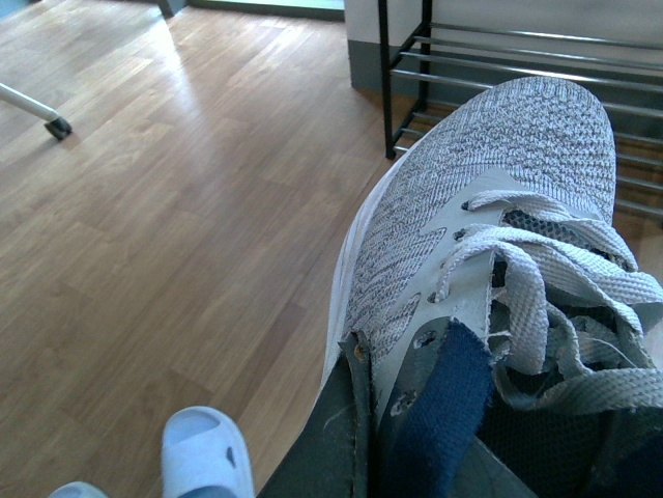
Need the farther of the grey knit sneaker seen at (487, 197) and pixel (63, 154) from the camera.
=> pixel (63, 154)
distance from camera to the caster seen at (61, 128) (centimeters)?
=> 110.1
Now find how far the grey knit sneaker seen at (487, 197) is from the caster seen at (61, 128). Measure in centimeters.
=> 128.9
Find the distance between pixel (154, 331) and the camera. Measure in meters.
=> 0.671
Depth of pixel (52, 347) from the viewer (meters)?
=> 0.681
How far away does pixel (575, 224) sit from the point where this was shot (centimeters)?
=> 11.2
